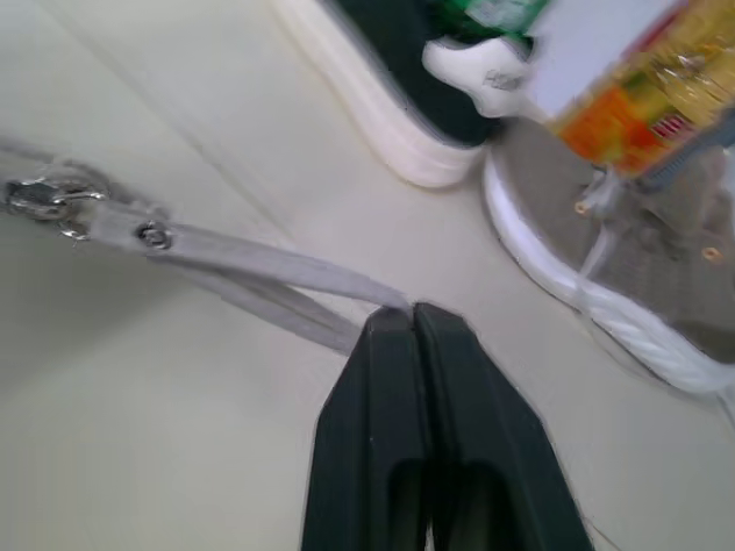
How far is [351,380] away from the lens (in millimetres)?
70

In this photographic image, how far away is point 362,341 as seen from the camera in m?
0.08

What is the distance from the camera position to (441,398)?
0.07 meters

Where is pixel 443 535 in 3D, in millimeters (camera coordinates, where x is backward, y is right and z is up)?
(-64, 11, -36)

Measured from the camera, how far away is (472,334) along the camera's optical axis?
79 mm

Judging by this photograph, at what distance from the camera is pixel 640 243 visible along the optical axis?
1.018ft

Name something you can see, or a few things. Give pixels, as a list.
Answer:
- metal ring (45,200)

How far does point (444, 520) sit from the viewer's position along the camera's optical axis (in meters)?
0.06

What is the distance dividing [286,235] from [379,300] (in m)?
0.17

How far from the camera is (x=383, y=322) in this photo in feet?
0.27

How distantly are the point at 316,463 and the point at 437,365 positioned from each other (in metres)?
0.02

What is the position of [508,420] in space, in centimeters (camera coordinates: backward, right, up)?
(-6.3, 2.0, -2.0)

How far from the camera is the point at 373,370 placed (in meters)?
0.07
